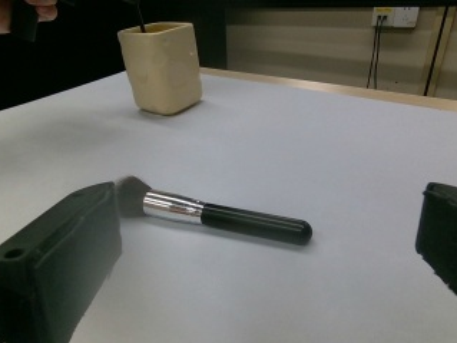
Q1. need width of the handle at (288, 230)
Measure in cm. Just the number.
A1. 1.7

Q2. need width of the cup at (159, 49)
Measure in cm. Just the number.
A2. 9.5

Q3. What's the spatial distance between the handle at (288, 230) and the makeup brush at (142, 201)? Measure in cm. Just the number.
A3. 11.7

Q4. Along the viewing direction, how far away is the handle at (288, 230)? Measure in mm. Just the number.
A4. 213

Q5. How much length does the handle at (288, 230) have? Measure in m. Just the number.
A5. 0.079

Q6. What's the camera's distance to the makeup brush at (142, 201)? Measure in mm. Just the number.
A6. 247

